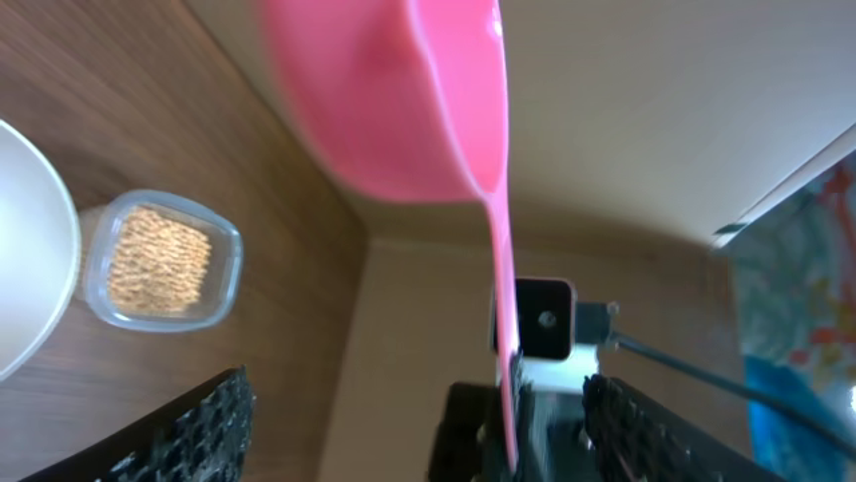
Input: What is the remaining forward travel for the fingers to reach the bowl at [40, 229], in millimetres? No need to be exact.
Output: 178mm
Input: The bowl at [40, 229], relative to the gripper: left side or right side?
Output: Left
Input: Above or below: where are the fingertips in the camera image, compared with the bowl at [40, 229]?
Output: Below
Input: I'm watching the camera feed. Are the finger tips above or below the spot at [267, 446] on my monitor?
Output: Above
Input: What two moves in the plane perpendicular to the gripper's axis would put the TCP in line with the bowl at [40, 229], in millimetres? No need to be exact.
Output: Left by 248mm; down by 41mm
